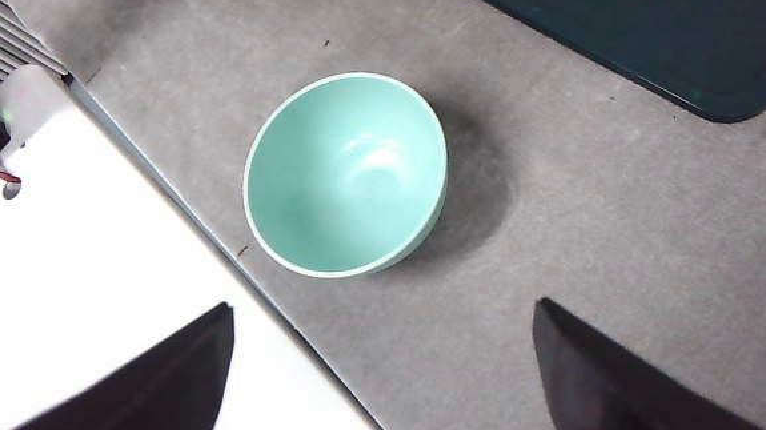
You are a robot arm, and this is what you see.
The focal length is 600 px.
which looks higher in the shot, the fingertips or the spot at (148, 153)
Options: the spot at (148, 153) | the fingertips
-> the spot at (148, 153)
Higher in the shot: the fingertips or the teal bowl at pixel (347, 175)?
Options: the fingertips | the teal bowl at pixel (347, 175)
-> the teal bowl at pixel (347, 175)
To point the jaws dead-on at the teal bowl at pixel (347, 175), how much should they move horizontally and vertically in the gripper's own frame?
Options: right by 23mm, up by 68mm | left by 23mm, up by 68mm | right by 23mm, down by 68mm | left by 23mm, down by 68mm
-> left by 23mm, down by 68mm
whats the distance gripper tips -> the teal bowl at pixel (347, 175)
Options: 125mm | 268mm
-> 268mm
